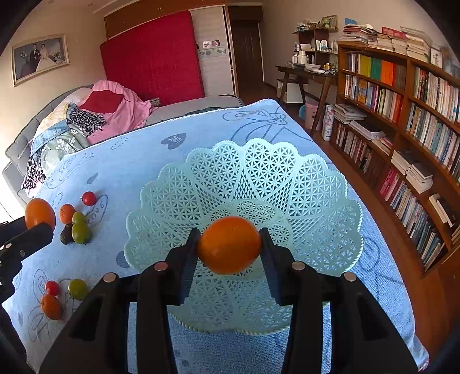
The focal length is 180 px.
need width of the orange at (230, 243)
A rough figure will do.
roughly 0.04 metres
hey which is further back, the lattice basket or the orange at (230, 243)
the lattice basket
